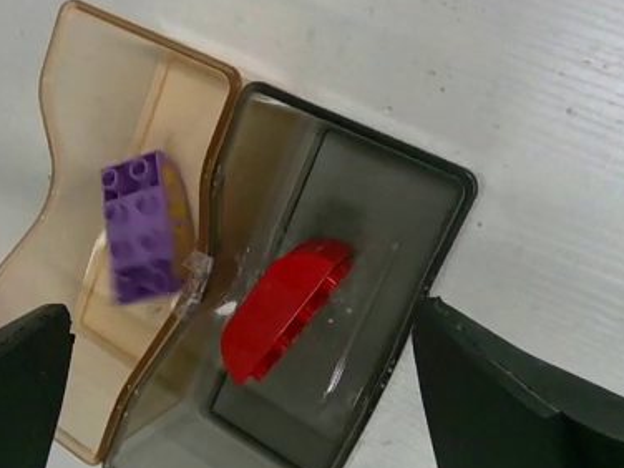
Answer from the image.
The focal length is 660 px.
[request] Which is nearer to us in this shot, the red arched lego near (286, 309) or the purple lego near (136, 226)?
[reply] red arched lego
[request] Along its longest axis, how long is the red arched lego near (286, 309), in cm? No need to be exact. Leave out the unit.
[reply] 7
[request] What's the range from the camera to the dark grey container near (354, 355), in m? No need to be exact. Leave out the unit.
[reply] 0.27
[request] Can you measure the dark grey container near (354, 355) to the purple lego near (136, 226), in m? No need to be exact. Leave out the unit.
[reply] 0.11
